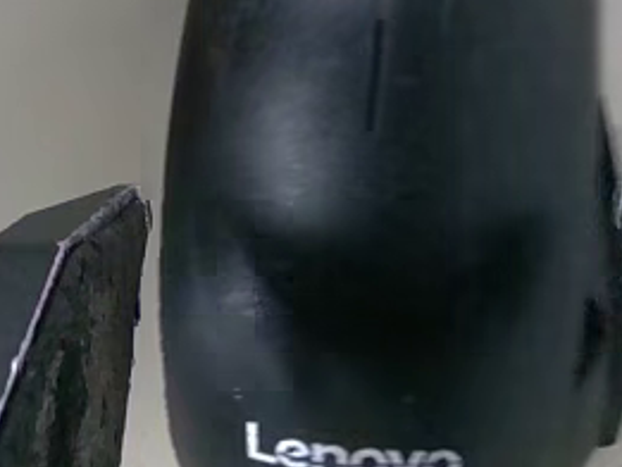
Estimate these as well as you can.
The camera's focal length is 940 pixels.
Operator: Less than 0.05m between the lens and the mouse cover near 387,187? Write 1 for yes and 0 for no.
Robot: 0
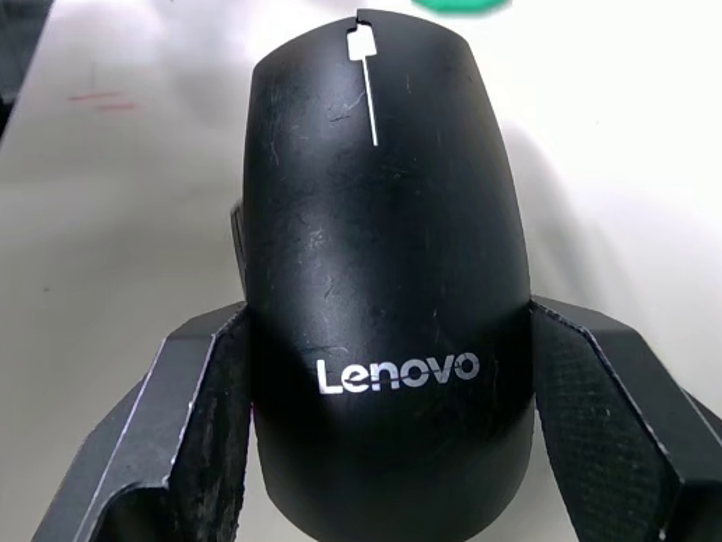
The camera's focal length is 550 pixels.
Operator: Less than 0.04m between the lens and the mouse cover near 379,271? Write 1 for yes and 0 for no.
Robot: 0
